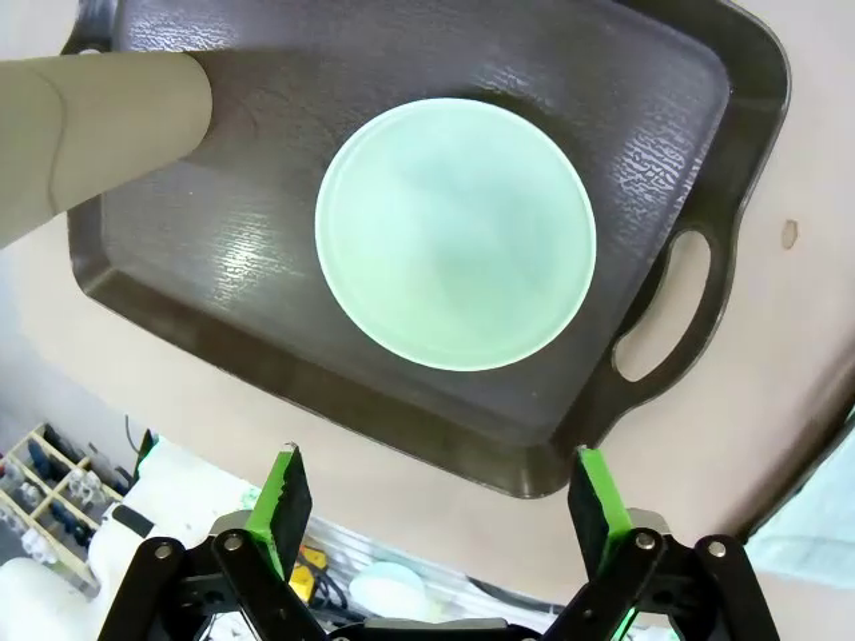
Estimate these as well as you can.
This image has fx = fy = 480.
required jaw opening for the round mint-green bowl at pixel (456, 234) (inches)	4.4
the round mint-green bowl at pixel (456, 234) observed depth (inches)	8.8
